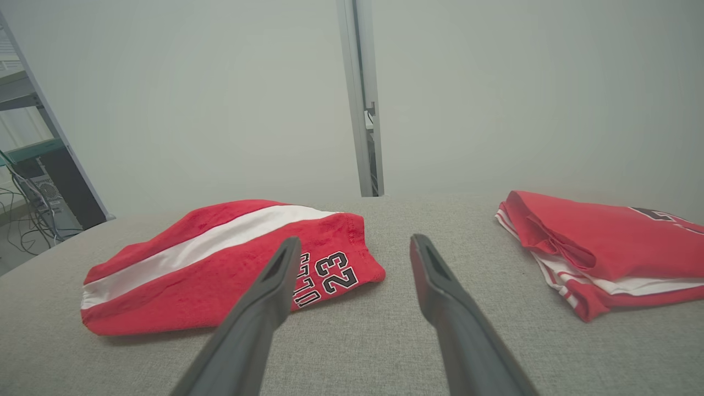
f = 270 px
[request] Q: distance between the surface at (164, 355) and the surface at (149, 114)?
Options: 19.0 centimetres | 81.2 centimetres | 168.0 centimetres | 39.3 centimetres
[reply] 81.2 centimetres
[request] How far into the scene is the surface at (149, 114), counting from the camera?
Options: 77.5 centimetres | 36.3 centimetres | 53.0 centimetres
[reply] 77.5 centimetres
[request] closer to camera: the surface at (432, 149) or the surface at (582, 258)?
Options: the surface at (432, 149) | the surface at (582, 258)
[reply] the surface at (582, 258)
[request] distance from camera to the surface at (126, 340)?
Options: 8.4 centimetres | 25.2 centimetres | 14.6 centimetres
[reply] 25.2 centimetres
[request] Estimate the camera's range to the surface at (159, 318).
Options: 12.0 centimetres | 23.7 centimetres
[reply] 23.7 centimetres
